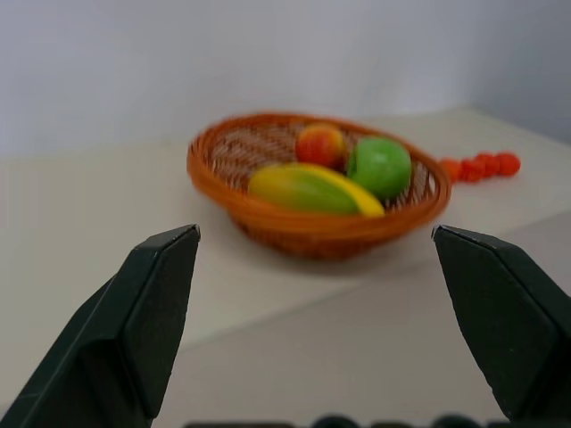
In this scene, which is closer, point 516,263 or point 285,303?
point 516,263

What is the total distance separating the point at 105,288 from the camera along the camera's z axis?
0.219ft

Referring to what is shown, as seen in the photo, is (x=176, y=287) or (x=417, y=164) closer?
(x=176, y=287)

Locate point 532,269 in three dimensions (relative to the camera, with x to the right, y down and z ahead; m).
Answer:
(0.051, 0.011, 0.072)

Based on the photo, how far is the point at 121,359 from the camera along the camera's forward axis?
2.38 inches

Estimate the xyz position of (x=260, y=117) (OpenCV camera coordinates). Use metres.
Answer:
(-0.034, -0.134, 0.480)

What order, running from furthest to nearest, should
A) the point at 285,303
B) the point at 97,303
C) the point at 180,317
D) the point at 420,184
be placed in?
the point at 420,184 → the point at 285,303 → the point at 180,317 → the point at 97,303

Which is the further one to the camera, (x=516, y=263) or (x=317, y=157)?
(x=317, y=157)

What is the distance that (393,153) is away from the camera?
1.309 feet

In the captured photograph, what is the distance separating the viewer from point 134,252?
2.96 inches

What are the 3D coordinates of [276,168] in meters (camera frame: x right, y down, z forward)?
(-0.010, -0.049, 0.372)

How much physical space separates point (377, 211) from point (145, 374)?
310mm

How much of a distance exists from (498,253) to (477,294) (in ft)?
0.038

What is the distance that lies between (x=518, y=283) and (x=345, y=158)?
38.1cm

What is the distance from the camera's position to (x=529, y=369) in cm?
6.5

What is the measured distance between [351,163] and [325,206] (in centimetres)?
8.8

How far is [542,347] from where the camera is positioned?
63 millimetres

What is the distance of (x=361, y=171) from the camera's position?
1.284 ft

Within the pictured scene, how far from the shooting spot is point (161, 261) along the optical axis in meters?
0.073

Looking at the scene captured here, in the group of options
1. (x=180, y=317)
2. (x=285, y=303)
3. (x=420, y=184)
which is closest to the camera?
(x=180, y=317)

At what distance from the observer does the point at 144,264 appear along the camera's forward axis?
7.2 cm

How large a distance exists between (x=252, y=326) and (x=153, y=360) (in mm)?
228

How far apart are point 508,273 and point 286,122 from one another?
0.450 m
